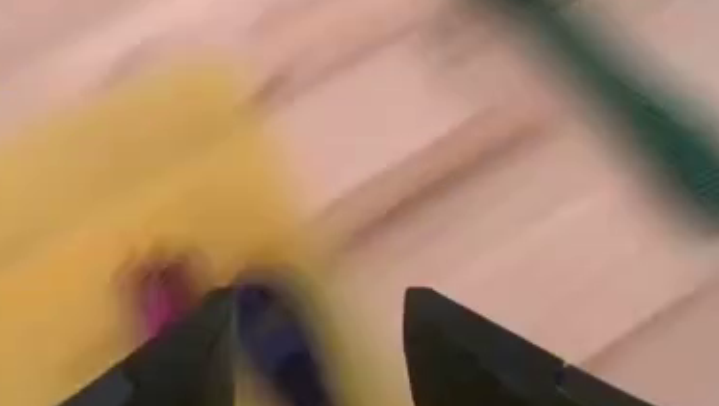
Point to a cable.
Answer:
(295, 364)

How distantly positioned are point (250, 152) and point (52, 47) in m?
0.093

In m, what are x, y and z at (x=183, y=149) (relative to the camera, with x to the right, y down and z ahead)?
(-0.067, -0.020, 0.229)

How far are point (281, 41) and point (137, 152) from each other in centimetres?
7.1

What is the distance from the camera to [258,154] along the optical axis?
23.1 cm

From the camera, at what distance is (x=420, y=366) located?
0.099 metres

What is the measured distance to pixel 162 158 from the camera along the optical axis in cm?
22.7

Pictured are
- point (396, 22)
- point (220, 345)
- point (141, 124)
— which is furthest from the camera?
point (396, 22)

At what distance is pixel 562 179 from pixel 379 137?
0.222ft

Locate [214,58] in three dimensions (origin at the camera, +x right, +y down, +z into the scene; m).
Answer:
(-0.058, -0.057, 0.240)

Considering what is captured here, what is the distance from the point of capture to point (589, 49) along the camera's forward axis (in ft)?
0.836

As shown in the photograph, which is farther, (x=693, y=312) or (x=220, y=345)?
(x=693, y=312)

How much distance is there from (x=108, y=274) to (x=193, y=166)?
0.164 feet

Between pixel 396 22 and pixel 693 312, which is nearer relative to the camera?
pixel 693 312

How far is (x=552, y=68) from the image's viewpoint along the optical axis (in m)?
0.252

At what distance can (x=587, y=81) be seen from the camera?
251 millimetres

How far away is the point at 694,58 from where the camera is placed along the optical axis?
10.14 inches

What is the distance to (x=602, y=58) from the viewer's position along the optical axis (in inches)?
10.01
